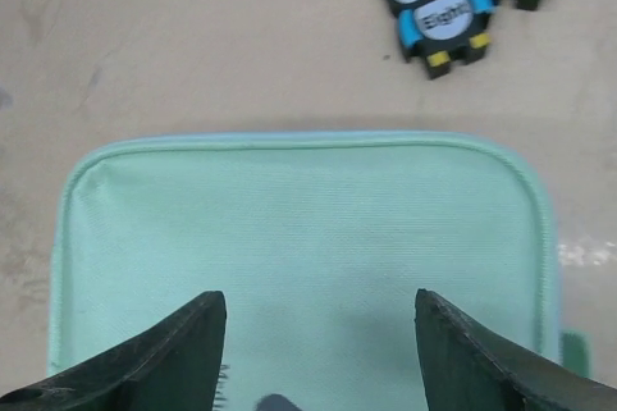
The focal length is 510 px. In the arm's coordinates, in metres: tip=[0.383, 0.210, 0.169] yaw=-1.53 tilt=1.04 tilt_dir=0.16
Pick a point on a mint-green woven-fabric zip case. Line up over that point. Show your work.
Mint-green woven-fabric zip case: pixel (319, 231)
Where the gripper would land: (350, 307)
Offset right in the picture ≈ -0.013 m
Offset up in the picture ≈ 0.033 m
Picture right, in the arm's axes = (cos(yaw), sin(yaw)) = (cos(-1.53), sin(-1.53)) = (0.041, -0.999)
Picture up, in the arm's axes = (-sin(yaw), cos(yaw)) = (0.999, 0.041)
Move = offset right · picture right + offset up · picture up = -0.013 · (0.041, -0.999) + 0.033 · (0.999, 0.041) = (0.032, 0.014) m
Goal = tip + move = (0.383, 0.210) + (0.032, 0.014) = (0.415, 0.224) m
Length of the move = √(0.032² + 0.014²) = 0.035 m
Lined up already (within 0.02 m)? 0.035 ≥ 0.02, so no
